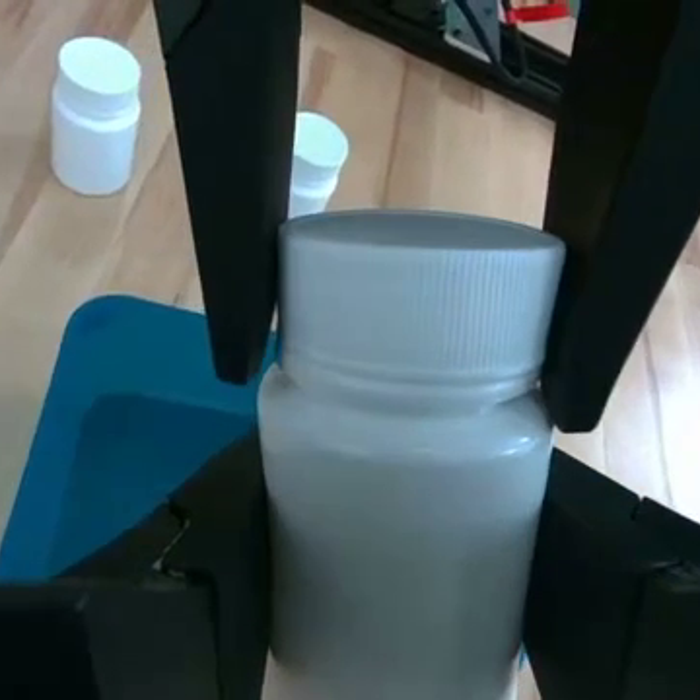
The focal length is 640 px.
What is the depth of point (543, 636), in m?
0.083
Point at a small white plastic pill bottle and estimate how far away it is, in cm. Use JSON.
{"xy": [96, 107], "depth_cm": 28.9}
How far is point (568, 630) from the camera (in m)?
0.077
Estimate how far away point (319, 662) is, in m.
0.079
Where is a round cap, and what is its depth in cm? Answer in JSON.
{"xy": [420, 288], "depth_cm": 6.3}
